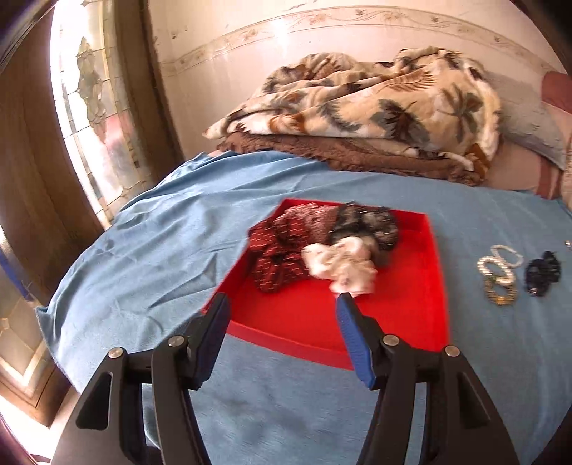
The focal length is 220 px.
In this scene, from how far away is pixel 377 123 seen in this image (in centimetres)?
42.5

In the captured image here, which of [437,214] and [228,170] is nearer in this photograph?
[437,214]

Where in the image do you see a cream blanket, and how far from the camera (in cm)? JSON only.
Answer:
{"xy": [375, 97], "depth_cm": 42.2}

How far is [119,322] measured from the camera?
229 millimetres

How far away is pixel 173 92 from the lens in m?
0.871

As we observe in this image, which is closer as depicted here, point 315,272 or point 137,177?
point 315,272

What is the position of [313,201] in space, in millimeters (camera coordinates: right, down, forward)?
(47, -62, 348)

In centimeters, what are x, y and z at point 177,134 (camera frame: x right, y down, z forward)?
(-58.2, -57.3, 99.3)

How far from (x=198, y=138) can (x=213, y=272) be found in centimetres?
104.2

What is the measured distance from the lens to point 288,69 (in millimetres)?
655

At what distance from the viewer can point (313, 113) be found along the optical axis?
49.4 centimetres

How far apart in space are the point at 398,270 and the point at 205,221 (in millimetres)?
340

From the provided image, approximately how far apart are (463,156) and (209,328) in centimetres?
64.6

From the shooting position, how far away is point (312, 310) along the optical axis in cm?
23.0

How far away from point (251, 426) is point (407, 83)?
70.0 centimetres

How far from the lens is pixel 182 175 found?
59.5 cm

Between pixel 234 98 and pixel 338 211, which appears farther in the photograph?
pixel 234 98

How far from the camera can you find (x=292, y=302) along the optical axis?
0.242 m

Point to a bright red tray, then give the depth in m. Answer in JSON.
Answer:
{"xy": [434, 286], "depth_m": 0.203}
